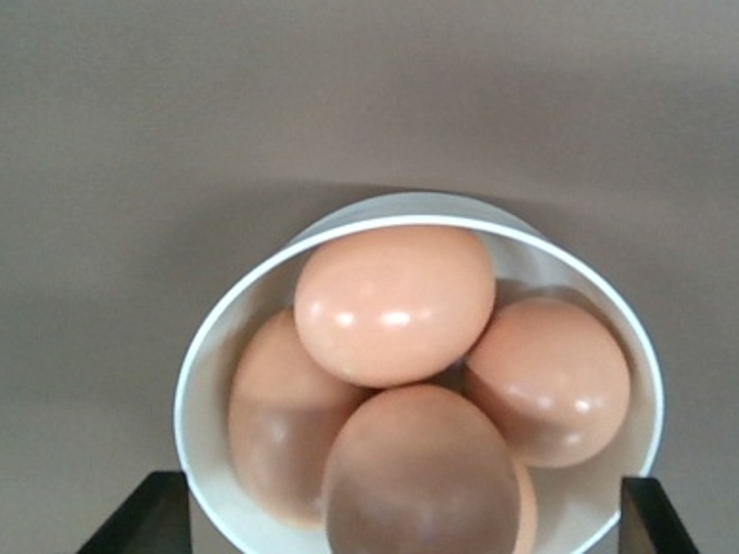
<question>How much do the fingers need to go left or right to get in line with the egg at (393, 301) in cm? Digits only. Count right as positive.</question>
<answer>-0.4</answer>
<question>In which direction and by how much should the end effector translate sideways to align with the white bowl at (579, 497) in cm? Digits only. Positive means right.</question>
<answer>4.3</answer>
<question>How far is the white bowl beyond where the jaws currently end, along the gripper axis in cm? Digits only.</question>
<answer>3.1</answer>
